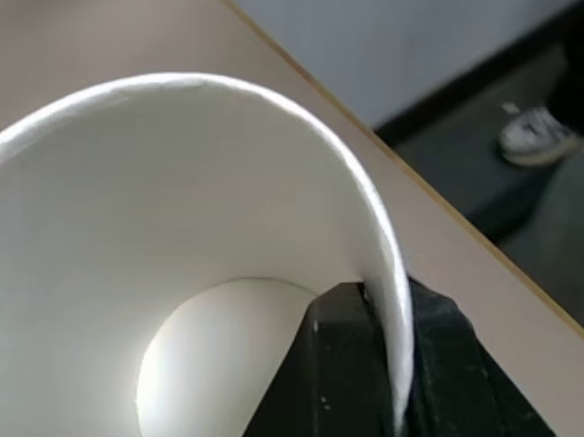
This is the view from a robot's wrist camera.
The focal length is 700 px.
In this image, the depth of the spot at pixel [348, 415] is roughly 6.3 centimeters.
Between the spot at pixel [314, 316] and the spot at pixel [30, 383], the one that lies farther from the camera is the spot at pixel [30, 383].
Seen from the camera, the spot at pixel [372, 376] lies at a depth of 6.8 centimeters.
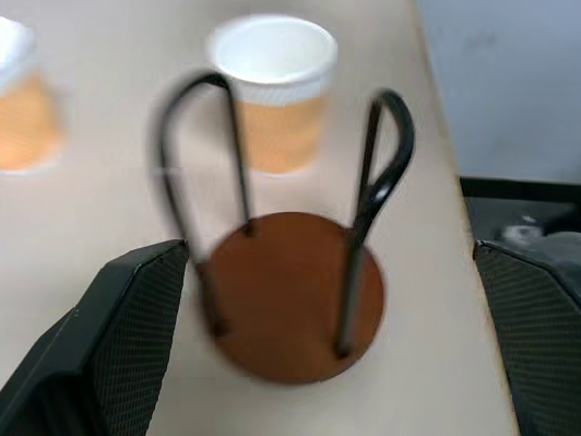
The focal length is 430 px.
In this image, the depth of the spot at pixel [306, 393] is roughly 21.5 centimeters.
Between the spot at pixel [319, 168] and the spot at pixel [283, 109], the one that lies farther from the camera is the spot at pixel [319, 168].
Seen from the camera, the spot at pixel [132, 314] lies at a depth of 7.1 centimeters.
